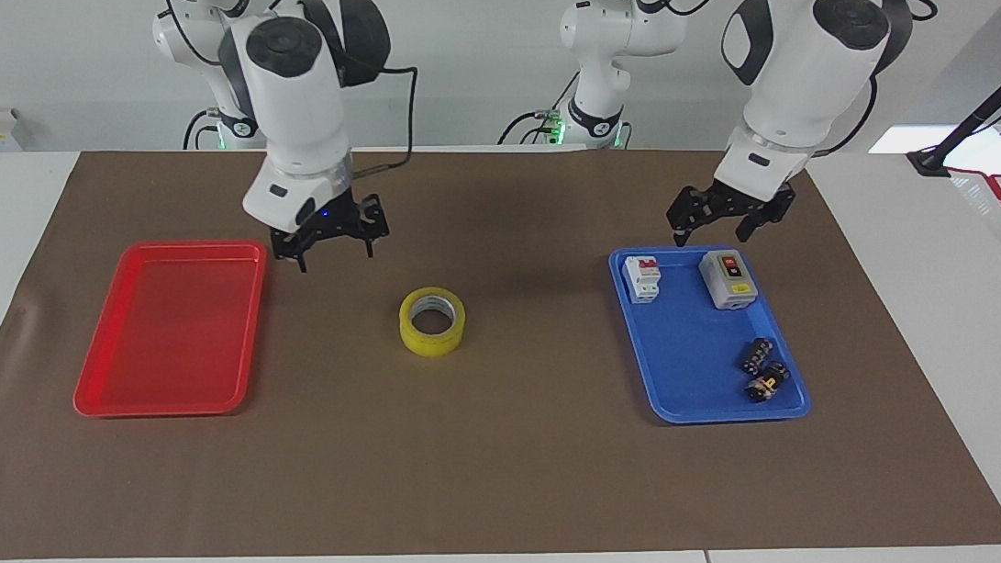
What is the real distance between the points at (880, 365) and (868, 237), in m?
0.303
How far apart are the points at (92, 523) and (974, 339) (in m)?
1.488
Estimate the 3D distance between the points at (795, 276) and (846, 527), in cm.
44.7
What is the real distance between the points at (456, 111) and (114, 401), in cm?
142.9
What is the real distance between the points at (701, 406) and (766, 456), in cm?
11.3
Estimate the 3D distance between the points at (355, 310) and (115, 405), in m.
0.407
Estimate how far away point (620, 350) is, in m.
0.969
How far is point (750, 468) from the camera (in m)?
0.858
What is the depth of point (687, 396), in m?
0.920
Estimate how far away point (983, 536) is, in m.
0.814
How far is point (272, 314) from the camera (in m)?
1.000
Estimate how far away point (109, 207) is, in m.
1.136
